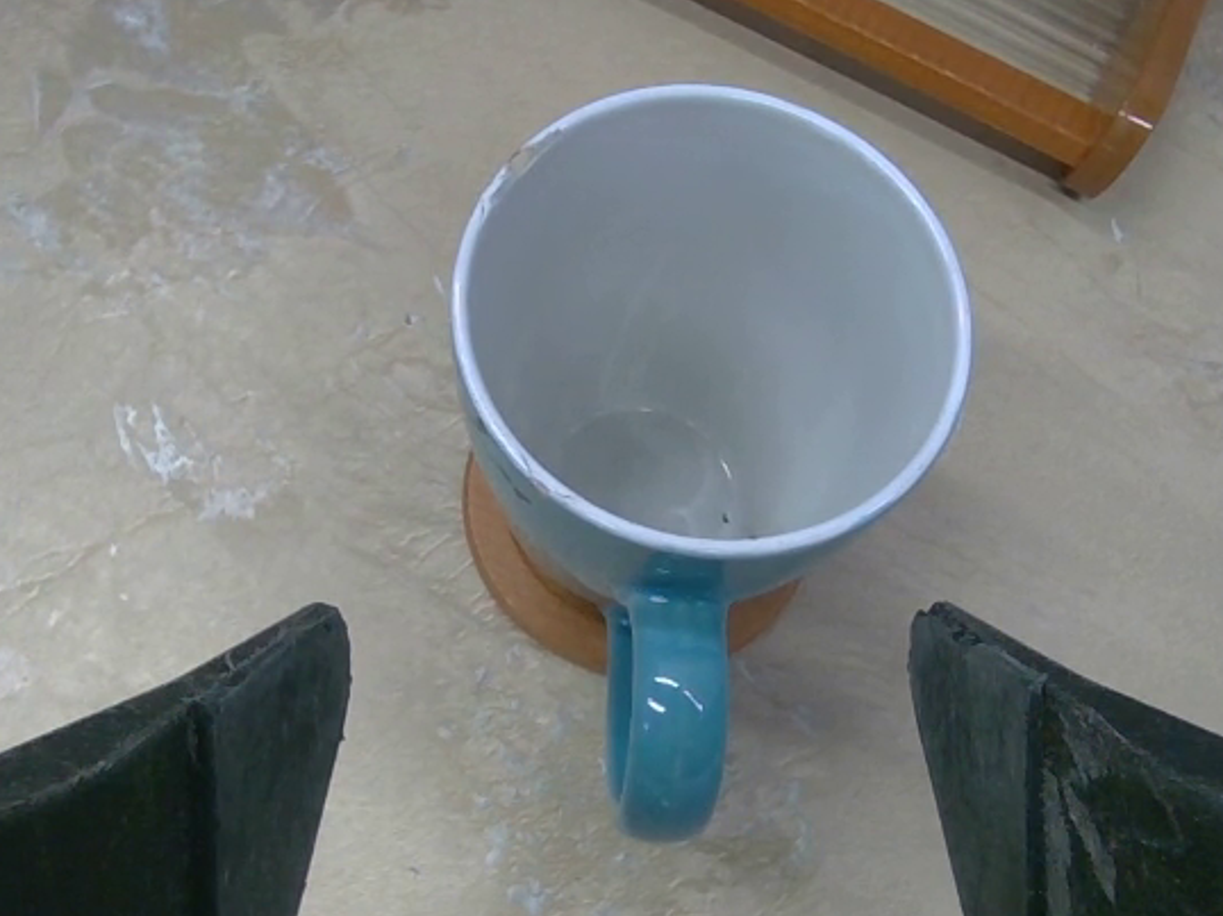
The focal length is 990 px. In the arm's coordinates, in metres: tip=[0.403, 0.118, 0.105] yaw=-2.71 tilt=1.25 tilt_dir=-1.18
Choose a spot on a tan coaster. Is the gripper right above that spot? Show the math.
Tan coaster: at (558, 614)
Spot straight below the gripper: (624, 634)
Offset right in the image ≈ -0.009 m
Offset up in the image ≈ 0.024 m
Image right, in the arm's axes = (cos(yaw), sin(yaw)) = (cos(-2.71), sin(-2.71)) = (-0.908, -0.418)
Image up, in the arm's axes = (-sin(yaw), cos(yaw)) = (0.418, -0.908)
Move = offset right × image right + offset up × image up = -0.009 × (-0.908, -0.418) + 0.024 × (0.418, -0.908) = (0.018, -0.018) m
New position = tip + move = (0.403, 0.118) + (0.018, -0.018) = (0.421, 0.100) m
Distance to move = √(0.018² + (-0.018)²) = 0.025 m
Lined up (within 0.02 m)? 0.025 ≥ 0.02, so no
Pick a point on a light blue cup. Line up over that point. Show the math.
Light blue cup: at (710, 292)
Spot straight below the gripper: (624, 634)
Offset right in the image ≈ 0.019 m
Offset up in the image ≈ 0.076 m
Image right, in the arm's axes = (cos(yaw), sin(yaw)) = (cos(-2.71), sin(-2.71)) = (-0.908, -0.418)
Image up, in the arm's axes = (-sin(yaw), cos(yaw)) = (0.418, -0.908)
Move = offset right × image right + offset up × image up = 0.019 × (-0.908, -0.418) + 0.076 × (0.418, -0.908) = (0.015, -0.077) m
New position = tip + move = (0.403, 0.118) + (0.015, -0.077) = (0.418, 0.041) m
Distance to move = √(0.015² + (-0.077)²) = 0.078 m
Lined up before moving (within 0.02 m)? 0.078 ≥ 0.02, so no
